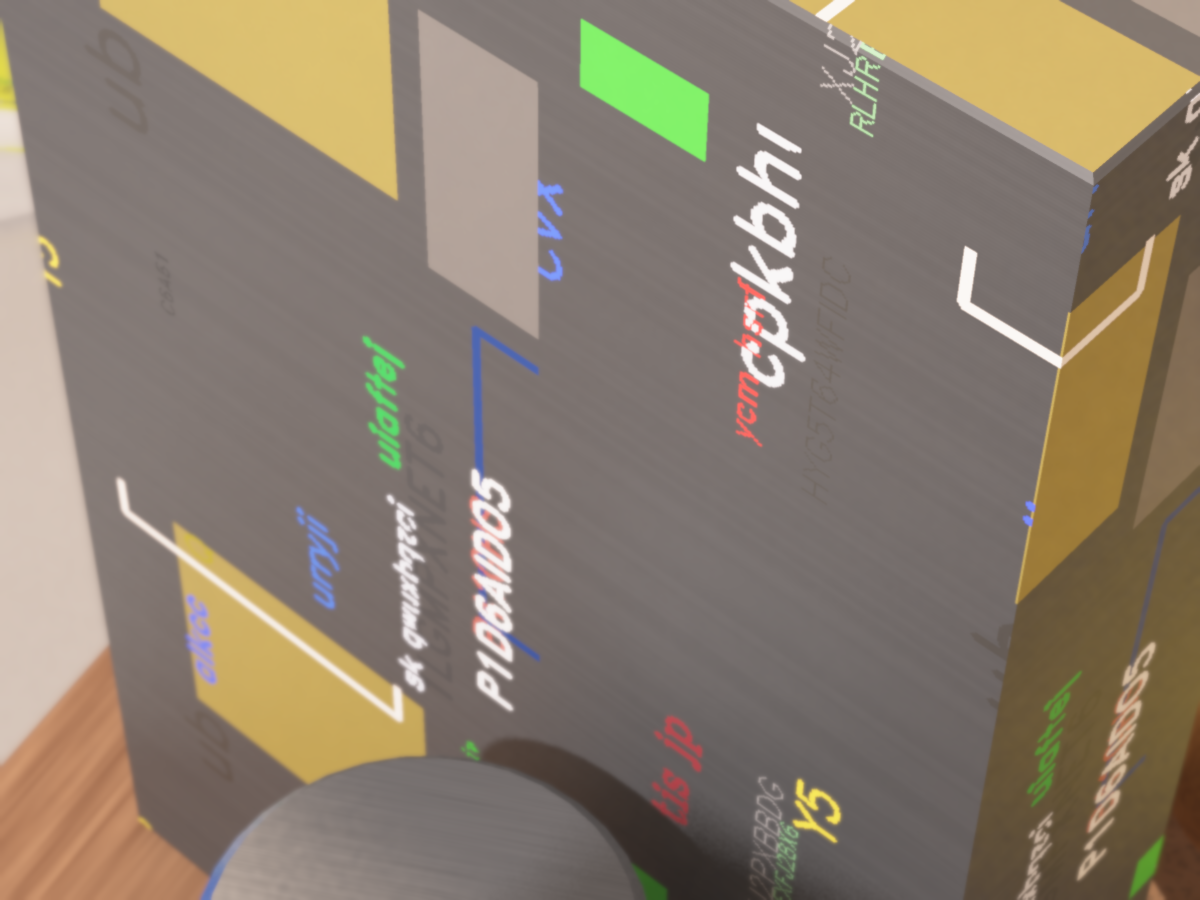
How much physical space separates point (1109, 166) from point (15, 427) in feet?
4.522

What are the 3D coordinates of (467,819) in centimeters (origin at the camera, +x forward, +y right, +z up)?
(43.5, -1.9, -5.3)

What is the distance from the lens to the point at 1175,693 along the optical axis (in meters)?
0.434

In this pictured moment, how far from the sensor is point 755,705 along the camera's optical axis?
0.414 meters

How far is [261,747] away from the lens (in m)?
0.542

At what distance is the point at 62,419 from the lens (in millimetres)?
1642

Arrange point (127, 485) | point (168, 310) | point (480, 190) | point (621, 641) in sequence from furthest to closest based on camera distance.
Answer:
point (127, 485) → point (168, 310) → point (621, 641) → point (480, 190)

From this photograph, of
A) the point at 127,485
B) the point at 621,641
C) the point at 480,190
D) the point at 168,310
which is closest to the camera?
the point at 480,190

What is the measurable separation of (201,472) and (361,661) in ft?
0.133

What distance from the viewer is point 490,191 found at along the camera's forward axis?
38.7 centimetres

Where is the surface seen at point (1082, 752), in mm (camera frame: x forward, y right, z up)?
(413, 66, -41)

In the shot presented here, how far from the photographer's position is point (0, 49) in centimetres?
178.0

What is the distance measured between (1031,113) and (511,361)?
0.111 m

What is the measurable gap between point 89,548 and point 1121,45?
1.304 metres

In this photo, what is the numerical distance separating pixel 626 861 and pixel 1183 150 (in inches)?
6.05

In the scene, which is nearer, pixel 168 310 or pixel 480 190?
pixel 480 190

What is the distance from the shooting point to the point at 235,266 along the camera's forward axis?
446mm

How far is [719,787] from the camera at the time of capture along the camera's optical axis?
0.434m

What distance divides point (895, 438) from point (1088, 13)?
2.29 inches

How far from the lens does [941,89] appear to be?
0.317m

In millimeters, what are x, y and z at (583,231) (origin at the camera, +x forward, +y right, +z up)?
(378, -2, 27)

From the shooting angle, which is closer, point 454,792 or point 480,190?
point 480,190

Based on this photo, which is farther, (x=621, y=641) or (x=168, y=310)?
(x=168, y=310)
